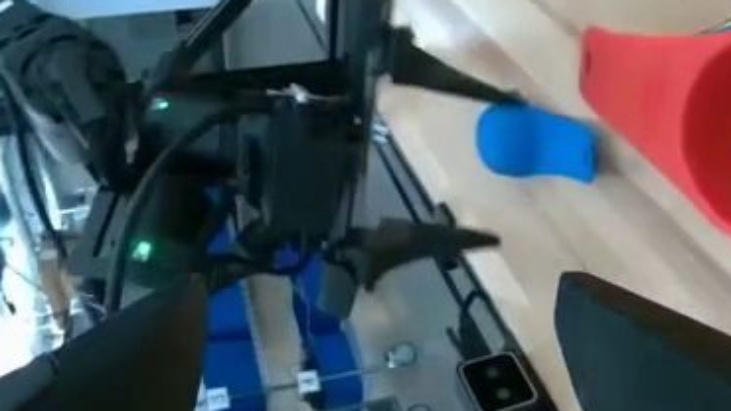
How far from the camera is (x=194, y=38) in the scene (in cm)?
66.4

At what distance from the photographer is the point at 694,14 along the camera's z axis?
0.283 meters

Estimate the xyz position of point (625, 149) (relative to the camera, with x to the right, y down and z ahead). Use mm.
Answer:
(133, -29, 339)

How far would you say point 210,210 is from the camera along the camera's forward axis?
0.340 meters

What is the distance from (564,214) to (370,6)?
18.0 cm

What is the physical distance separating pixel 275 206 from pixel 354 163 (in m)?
0.051

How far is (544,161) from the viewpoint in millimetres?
403

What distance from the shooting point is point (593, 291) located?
98mm

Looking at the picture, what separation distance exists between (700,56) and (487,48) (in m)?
0.268

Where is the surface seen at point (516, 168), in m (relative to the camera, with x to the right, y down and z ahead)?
(0.097, -0.024, 0.422)

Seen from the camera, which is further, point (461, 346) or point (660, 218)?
point (461, 346)

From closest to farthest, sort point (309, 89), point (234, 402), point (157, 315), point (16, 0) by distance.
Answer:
point (157, 315) < point (16, 0) < point (309, 89) < point (234, 402)

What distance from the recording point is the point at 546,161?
40.1cm

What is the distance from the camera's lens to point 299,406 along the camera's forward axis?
11.225ft

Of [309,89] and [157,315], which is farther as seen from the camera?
[309,89]

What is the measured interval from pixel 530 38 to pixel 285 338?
3614 mm

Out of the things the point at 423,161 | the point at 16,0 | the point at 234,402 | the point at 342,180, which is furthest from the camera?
the point at 234,402

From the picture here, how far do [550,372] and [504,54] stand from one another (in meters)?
0.218

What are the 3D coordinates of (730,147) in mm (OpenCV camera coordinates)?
(113, -18, 206)

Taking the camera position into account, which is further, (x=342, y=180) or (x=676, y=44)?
(x=342, y=180)

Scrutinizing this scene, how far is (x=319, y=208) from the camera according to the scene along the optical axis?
30.5 cm

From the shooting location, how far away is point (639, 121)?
0.230m

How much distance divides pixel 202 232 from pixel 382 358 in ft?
10.878
